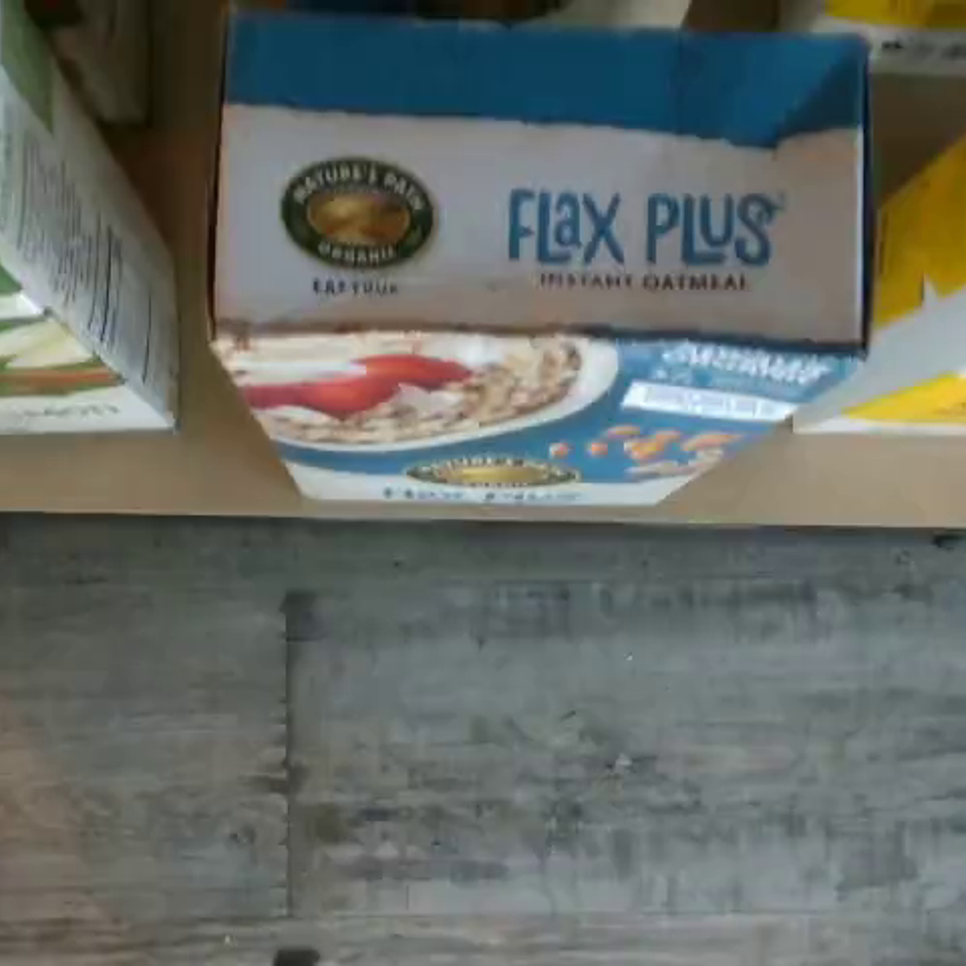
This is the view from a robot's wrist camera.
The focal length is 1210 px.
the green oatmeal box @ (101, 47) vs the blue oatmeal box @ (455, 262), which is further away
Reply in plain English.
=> Between the blue oatmeal box @ (455, 262) and the green oatmeal box @ (101, 47), the one that lies farther from the camera is the green oatmeal box.
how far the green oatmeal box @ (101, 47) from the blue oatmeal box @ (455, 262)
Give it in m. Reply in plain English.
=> Measured point to point, the green oatmeal box @ (101, 47) and the blue oatmeal box @ (455, 262) are 0.204 m apart.
